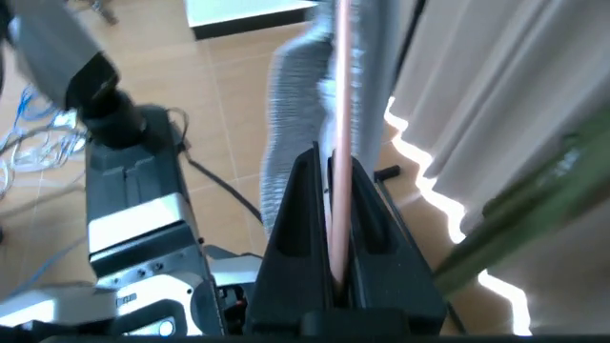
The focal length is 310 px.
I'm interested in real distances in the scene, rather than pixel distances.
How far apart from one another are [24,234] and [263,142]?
100.7cm

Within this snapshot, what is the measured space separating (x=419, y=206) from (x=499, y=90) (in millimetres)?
534

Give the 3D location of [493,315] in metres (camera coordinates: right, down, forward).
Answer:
(0.599, 0.454, 0.961)

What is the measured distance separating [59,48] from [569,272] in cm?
104.6

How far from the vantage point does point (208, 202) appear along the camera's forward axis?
1.285m

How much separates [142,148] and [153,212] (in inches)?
5.02

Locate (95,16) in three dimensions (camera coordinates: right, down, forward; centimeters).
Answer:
(-144.7, -108.5, 215.9)

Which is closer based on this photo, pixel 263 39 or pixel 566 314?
pixel 566 314

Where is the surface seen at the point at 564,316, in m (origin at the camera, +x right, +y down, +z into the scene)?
(0.648, 0.360, 0.757)

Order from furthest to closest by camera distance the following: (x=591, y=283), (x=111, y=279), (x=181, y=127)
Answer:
(x=181, y=127)
(x=591, y=283)
(x=111, y=279)

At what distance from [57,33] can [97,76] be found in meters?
0.061

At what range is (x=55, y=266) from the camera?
1111mm

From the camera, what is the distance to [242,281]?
31.83 inches

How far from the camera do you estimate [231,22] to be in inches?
75.65

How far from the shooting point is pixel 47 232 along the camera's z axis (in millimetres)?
1185

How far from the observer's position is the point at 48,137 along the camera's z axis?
4.732 feet

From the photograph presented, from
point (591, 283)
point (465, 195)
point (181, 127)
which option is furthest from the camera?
point (181, 127)

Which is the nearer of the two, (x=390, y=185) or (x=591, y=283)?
(x=591, y=283)

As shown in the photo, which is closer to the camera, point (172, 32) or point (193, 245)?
point (193, 245)

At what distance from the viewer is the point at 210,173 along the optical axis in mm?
1350

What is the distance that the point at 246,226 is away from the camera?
1.219 m

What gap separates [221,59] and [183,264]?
5.264 ft

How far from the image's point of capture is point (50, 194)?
1.272 metres
